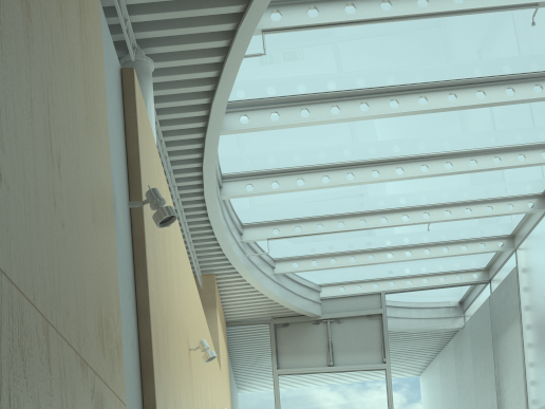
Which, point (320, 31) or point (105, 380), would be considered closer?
point (105, 380)

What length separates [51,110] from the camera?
3098mm

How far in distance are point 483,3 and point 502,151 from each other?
3.57 m

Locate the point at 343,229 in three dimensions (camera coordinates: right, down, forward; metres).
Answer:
(0.98, 0.33, 13.06)

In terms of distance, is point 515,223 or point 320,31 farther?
point 515,223

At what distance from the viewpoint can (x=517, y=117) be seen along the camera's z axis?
35.7 feet

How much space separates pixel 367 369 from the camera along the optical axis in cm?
1577

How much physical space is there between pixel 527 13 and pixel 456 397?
8278mm

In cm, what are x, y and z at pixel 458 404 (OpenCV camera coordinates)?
(325, 329, 1556)

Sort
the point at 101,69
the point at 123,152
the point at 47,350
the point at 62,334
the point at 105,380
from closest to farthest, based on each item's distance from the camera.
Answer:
the point at 47,350 < the point at 62,334 < the point at 105,380 < the point at 101,69 < the point at 123,152

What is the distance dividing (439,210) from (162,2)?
6.75m

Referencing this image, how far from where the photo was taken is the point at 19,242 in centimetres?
245

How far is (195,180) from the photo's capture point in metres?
10.2

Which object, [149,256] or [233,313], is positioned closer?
[149,256]

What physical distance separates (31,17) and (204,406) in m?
6.12

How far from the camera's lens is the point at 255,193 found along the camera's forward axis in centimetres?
1141

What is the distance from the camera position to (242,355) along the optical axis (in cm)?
1589

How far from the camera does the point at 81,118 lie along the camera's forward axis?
12.0ft

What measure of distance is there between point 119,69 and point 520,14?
4620mm

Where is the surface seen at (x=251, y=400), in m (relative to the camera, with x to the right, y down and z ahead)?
(-0.41, 3.21, 15.60)

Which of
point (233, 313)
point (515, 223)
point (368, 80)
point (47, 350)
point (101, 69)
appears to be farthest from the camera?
point (233, 313)

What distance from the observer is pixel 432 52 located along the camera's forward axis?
9.35 metres

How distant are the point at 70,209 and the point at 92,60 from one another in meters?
1.05
